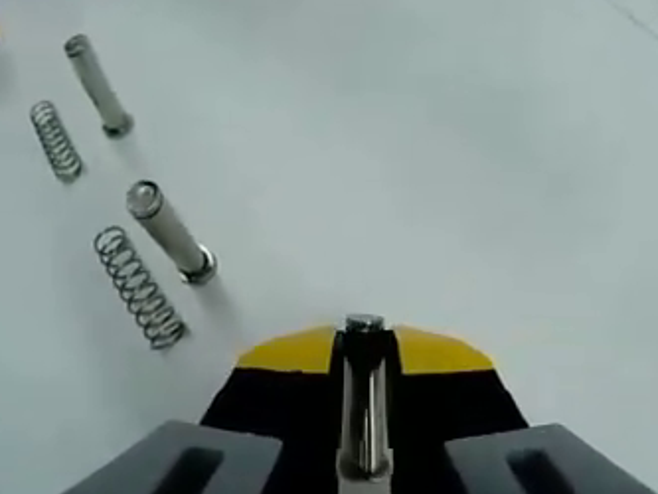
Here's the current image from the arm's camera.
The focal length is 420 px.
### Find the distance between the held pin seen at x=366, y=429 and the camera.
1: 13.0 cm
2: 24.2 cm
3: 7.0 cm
1

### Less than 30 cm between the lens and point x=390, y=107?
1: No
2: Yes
2

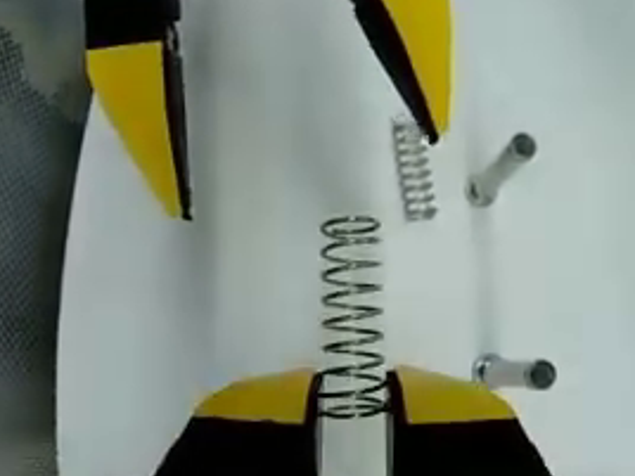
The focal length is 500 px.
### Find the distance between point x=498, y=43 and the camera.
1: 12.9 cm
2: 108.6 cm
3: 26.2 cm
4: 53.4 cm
3

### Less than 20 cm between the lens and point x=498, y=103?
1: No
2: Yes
1

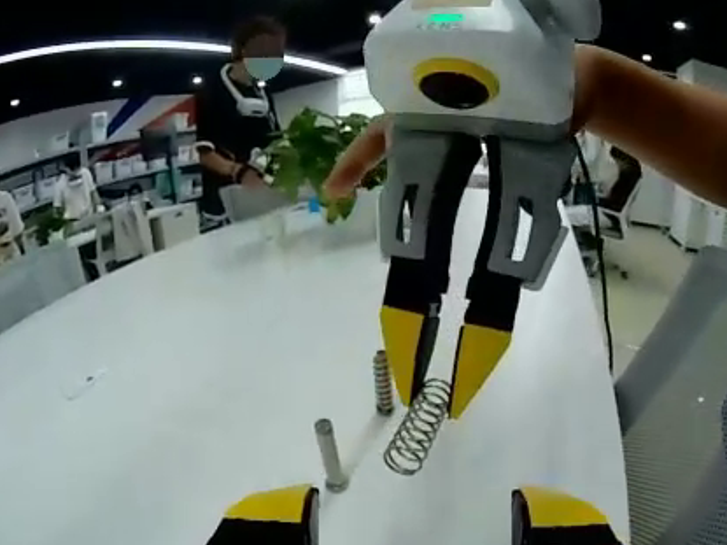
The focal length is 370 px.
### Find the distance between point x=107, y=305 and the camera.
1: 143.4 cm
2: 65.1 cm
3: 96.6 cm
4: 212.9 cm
2

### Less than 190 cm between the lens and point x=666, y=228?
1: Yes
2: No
2

